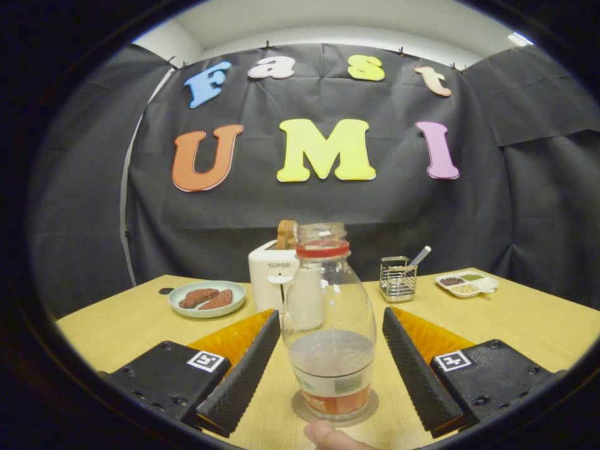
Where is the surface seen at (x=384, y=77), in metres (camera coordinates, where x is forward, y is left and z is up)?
(0.686, -0.355, 0.811)

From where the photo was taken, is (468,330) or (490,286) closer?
(468,330)

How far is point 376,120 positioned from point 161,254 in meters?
1.03

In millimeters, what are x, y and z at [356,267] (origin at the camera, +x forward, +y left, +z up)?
(641, -178, -157)

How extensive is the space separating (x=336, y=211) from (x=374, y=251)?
0.19 metres

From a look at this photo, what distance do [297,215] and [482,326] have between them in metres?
0.60

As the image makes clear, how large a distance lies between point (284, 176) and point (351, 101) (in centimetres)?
46.2

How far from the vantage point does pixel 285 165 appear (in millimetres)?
676

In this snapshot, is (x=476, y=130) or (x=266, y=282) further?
(x=476, y=130)

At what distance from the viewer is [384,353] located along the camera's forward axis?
213 millimetres

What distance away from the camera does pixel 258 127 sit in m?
0.70

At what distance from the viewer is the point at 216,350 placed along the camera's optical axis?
0.08 metres

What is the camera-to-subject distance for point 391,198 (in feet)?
2.10

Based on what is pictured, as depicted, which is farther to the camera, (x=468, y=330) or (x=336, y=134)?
(x=336, y=134)

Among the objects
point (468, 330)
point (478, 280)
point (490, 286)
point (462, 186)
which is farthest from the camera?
point (462, 186)

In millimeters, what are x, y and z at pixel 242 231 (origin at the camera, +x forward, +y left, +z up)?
(666, 188, -21)

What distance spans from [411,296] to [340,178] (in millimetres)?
464

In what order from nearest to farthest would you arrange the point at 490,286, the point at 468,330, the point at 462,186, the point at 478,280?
the point at 468,330
the point at 490,286
the point at 478,280
the point at 462,186

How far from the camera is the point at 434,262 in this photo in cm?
63.7

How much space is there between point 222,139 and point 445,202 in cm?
88.5

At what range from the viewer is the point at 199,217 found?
68.4 cm

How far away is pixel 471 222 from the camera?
2.066 feet

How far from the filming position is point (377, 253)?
0.64m
